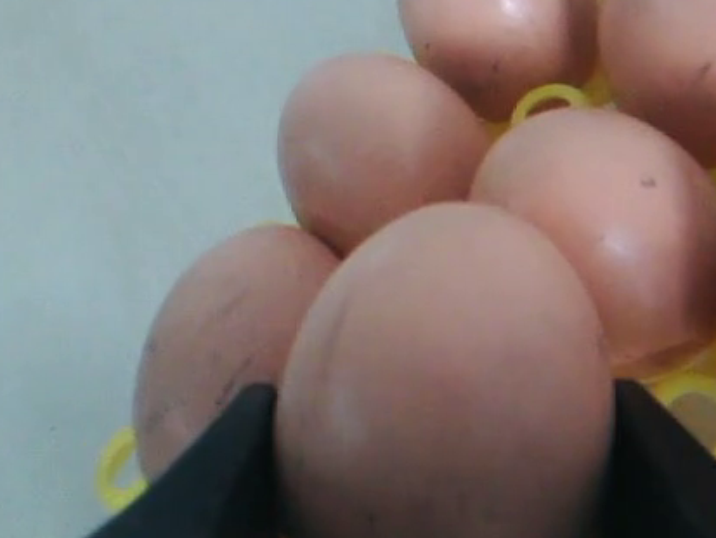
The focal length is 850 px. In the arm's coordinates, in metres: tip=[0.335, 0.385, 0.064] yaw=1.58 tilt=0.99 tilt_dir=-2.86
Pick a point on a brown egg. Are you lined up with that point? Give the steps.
Brown egg: pixel (444, 434)
Spot straight below the gripper: (440, 442)
Gap right in the picture: about 0.010 m
Gap up in the picture: about -0.009 m
Picture right, in the arm's axes = (cos(yaw), sin(yaw)) = (cos(1.58), sin(1.58)) = (-0.009, 1.000)
Picture up, in the arm's axes = (-sin(yaw), cos(yaw)) = (-1.000, -0.009)
Move = gap right * picture right + gap up * picture up = 0.010 * (-0.009, 1.000) + (-0.009) * (-1.000, -0.009) = (0.009, 0.010) m
New position = tip + move = (0.335, 0.385) + (0.009, 0.010) = (0.344, 0.395) m
Distance to move = sqrt(0.009^2 + 0.010^2) = 0.013 m
Lined up (within 0.02 m)? 0.013 < 0.02, so yes
